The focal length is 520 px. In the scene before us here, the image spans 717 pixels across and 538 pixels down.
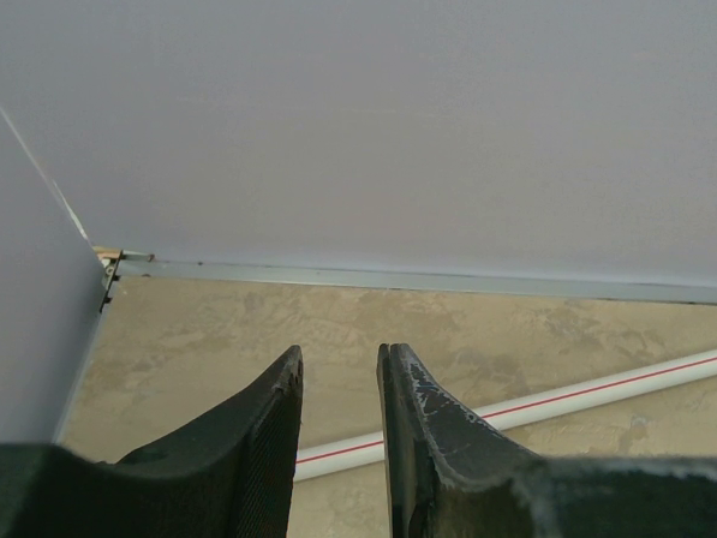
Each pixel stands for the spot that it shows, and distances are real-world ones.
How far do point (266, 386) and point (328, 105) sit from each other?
0.347m

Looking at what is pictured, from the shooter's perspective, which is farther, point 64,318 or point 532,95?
point 64,318

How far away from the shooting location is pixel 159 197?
20.64 inches

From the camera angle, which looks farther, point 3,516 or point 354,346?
point 354,346

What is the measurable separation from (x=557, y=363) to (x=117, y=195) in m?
0.484

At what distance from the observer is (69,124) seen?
0.453 meters

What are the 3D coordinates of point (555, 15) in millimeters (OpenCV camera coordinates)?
(136, -175, 348)

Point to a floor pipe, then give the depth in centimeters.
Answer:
[605,392], 50.7 centimeters

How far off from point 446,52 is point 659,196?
265 mm

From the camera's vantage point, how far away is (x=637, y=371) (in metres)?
0.520

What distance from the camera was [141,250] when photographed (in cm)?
59.7

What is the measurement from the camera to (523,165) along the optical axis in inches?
18.08

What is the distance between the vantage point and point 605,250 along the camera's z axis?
550mm

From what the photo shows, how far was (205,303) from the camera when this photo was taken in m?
0.569

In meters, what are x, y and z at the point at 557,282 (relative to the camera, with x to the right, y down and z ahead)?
(0.233, 0.016, 0.593)

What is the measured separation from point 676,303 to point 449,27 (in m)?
0.433

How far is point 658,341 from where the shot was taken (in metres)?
0.552

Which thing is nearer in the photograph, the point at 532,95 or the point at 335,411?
the point at 532,95
